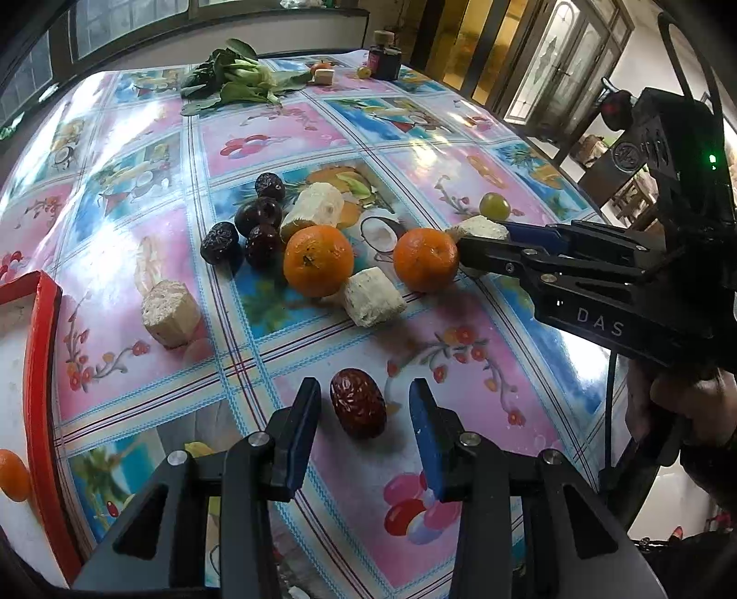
How far is the surface at column 437, row 426 from me, looking through this camera, in cm? Roughly is fine.
Answer: Approximately 8 cm
How far is the surface at column 164, row 207 from me, looking through this camera, in cm? Roughly is fine.
Answer: Approximately 16 cm
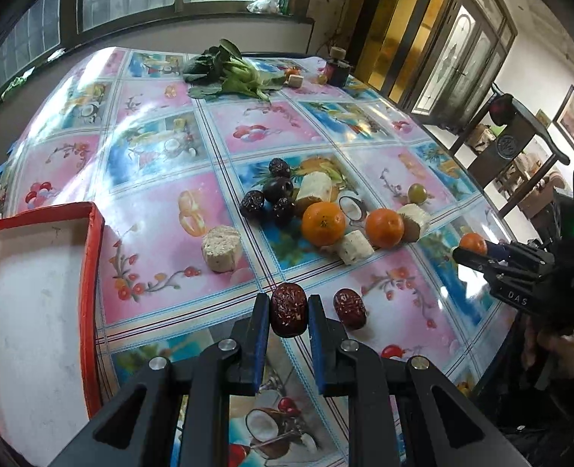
How far is the surface at column 381, row 71 from me, looking through this camera, in cm? Roughly is fine.
Answer: Approximately 109 cm
How far is the surface at column 321, row 87 from me, looking through this camera, in cm? Roughly is fine.
Answer: Approximately 42 cm
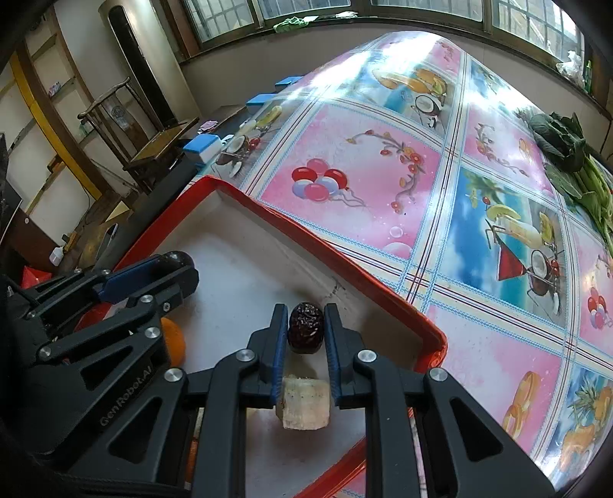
How far is the surface at column 107, row 290 from me, looking through this camera, in cm? Roughly is fine.
Answer: Approximately 10 cm
How far is the surface at column 252, row 249 from me, looking through this camera, in cm? Roughly is fine.
Answer: Approximately 16 cm
